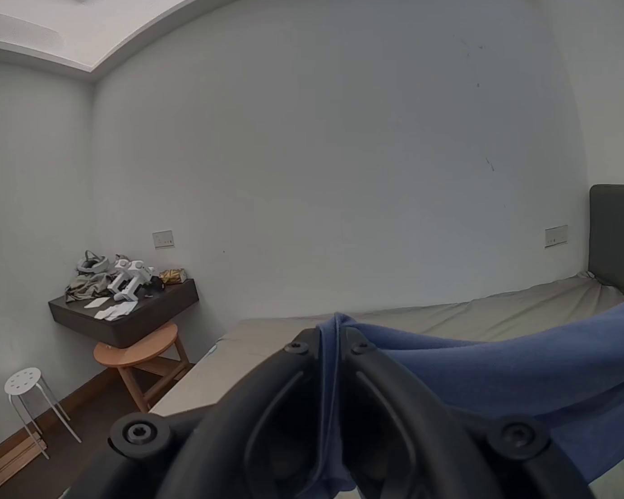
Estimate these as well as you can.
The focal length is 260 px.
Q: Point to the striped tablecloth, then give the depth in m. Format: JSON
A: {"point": null, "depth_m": null}
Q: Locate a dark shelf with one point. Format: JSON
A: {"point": [133, 330]}
